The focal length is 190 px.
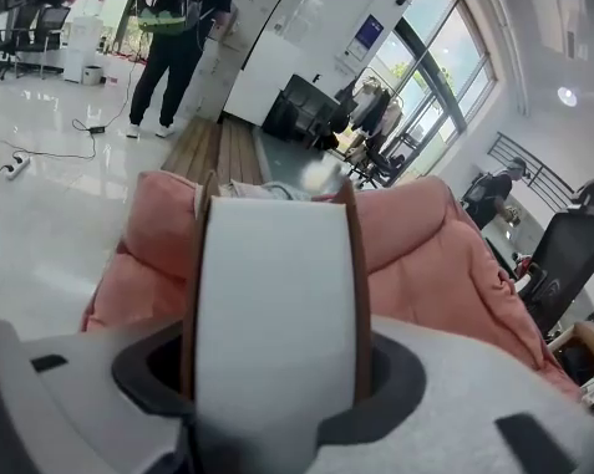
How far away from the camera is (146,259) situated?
10.71 inches

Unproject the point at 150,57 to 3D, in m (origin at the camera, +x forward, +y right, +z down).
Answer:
(0.718, -0.991, -1.270)

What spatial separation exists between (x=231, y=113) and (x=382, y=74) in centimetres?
263.4

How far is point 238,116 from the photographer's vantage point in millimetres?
1868

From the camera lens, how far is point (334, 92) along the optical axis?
2291mm

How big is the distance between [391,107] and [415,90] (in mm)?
1058

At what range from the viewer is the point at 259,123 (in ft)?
6.57

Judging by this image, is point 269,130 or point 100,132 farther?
point 269,130

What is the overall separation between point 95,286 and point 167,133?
1470 mm

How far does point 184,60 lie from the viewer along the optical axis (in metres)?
0.85

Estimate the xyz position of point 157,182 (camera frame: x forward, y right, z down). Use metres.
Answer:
(0.246, -0.226, -0.087)

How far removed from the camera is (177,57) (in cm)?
80.9

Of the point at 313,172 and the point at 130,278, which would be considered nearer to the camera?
the point at 130,278

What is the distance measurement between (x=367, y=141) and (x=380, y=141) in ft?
0.67

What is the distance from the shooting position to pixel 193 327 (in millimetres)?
61

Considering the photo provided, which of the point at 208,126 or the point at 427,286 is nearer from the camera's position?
the point at 427,286

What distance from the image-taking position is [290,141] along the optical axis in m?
2.34

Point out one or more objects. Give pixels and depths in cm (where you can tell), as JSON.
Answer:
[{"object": "pink seat", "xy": [451, 250]}, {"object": "book", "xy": [268, 288]}, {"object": "person", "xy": [172, 57], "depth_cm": 79.1}]
